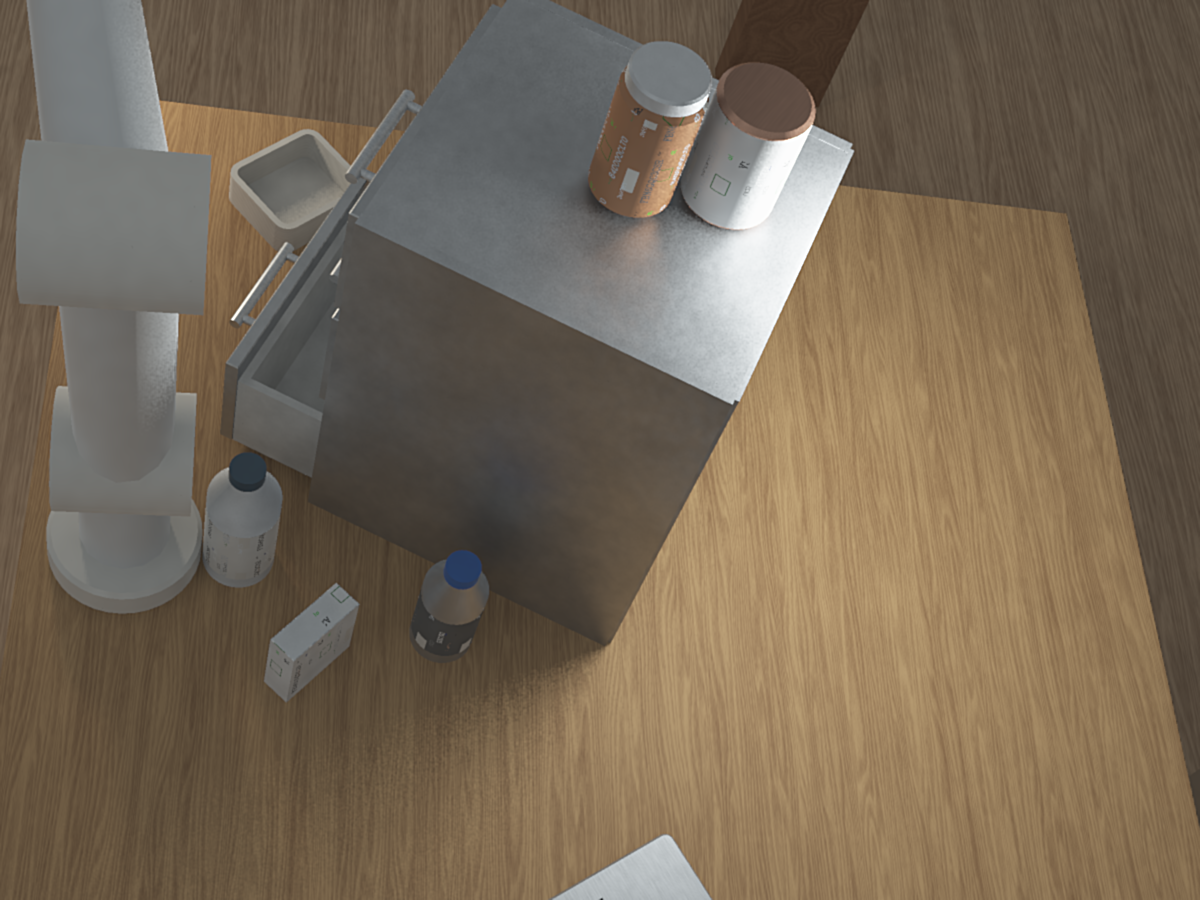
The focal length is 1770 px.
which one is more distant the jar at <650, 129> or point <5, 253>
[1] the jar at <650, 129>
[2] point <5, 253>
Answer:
[2] point <5, 253>
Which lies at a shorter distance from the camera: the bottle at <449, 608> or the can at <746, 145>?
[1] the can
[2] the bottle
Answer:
[1] the can
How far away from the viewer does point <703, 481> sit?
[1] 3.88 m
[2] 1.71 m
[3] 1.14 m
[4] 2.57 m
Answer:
[2] 1.71 m
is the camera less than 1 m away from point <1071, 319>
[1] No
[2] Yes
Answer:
[1] No
